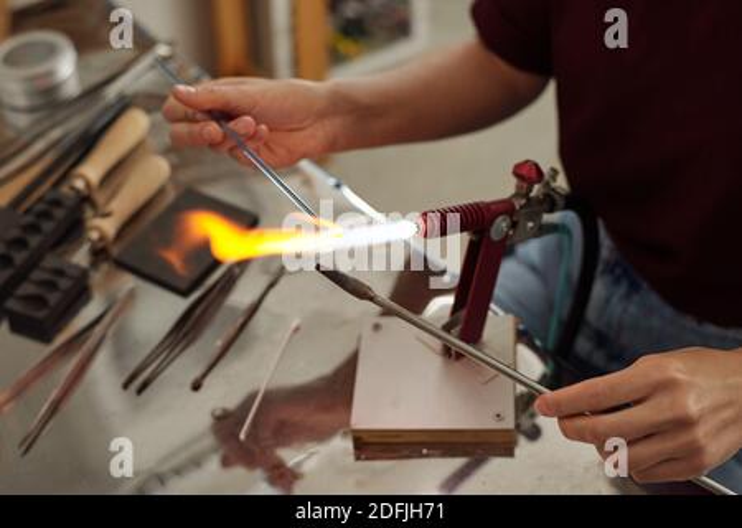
I'm wondering whether the wooden block located at (431, 396) is less wide than 4.6 cm.
Options: Yes | No
Answer: No
depth of the metal rod located at (462, 347)
Options: 76 cm | 163 cm
Answer: 76 cm
